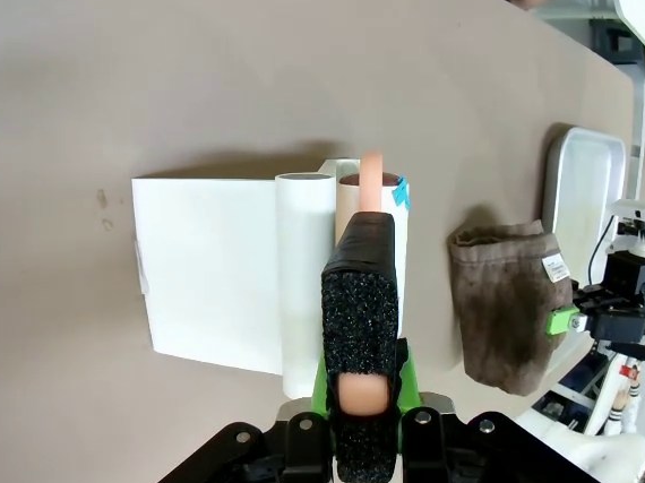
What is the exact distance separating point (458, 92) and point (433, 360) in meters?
0.26

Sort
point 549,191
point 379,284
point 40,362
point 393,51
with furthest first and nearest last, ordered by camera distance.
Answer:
point 549,191 > point 393,51 > point 40,362 > point 379,284

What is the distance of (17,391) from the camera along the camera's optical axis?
0.606ft

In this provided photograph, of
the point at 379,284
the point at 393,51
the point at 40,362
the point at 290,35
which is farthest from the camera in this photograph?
the point at 393,51

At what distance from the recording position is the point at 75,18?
0.527 ft

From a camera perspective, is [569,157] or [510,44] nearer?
[510,44]

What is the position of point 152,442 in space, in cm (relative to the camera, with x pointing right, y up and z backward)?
(-11.8, -13.9, -24.4)

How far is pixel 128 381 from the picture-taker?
226mm

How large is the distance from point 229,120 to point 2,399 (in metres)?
0.22

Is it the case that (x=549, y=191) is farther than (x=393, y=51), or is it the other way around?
(x=549, y=191)

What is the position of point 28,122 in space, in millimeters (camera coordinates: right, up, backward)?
(-147, 59, -163)

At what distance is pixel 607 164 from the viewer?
56.3 cm

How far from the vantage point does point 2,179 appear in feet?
0.53

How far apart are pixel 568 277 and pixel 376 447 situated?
1.014 feet

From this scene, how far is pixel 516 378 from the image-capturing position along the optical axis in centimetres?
35.5

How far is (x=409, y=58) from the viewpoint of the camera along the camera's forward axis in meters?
0.29

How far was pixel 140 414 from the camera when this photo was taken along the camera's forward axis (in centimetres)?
23.5

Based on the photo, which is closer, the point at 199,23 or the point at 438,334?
the point at 199,23

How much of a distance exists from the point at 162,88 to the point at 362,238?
14.7 cm

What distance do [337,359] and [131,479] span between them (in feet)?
0.80

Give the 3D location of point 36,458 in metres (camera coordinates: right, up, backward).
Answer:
(-0.189, -0.143, -0.196)

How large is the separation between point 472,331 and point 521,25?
32.6 cm

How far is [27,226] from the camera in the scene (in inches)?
6.89
